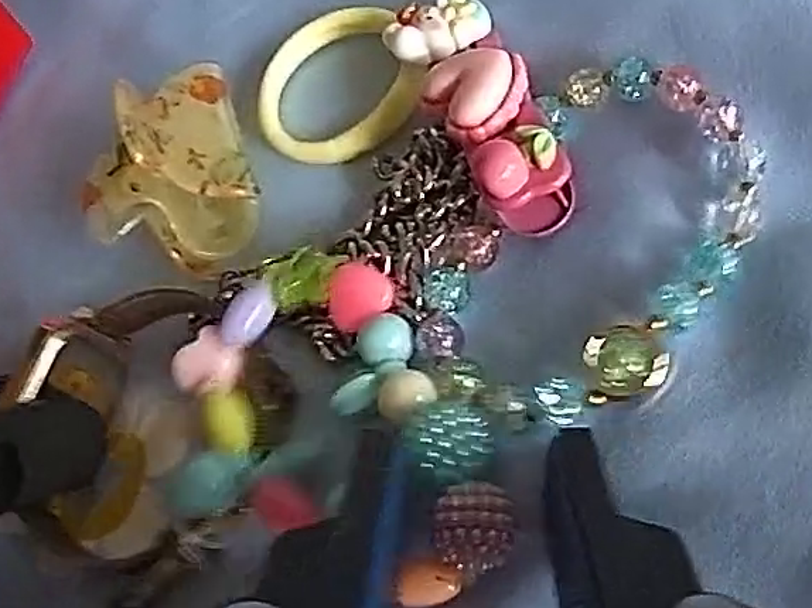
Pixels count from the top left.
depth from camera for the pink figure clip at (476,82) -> ~0.151 metres.
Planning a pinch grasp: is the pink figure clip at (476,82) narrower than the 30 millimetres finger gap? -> Yep.
